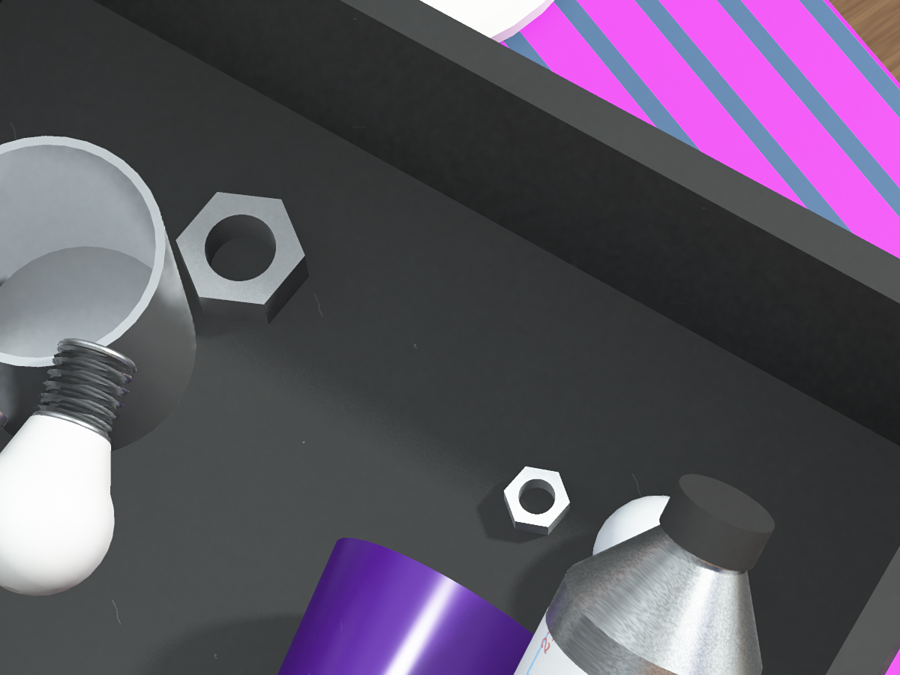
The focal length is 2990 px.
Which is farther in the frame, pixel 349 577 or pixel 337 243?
pixel 337 243

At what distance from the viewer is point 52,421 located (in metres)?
0.90

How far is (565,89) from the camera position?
926 mm

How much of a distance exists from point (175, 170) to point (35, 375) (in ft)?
0.45

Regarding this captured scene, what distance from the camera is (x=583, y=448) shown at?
39.73 inches

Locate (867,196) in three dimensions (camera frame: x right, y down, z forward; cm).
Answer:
(14.5, -4.9, 104.1)

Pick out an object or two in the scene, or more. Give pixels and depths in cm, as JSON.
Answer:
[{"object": "nut", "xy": [227, 226], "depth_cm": 102.6}]

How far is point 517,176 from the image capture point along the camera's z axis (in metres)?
0.99

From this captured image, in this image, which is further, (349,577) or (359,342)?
(359,342)

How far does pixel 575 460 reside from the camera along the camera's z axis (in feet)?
3.31

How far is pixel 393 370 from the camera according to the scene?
1020 millimetres

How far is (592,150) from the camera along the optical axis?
3.051ft

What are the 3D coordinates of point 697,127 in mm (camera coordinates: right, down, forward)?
(87, -74, 1051)

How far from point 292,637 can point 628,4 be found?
0.849 ft

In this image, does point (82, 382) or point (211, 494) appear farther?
point (211, 494)

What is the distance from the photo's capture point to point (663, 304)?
1.01m

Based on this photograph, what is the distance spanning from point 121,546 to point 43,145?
0.14 metres

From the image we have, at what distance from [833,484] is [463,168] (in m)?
0.16
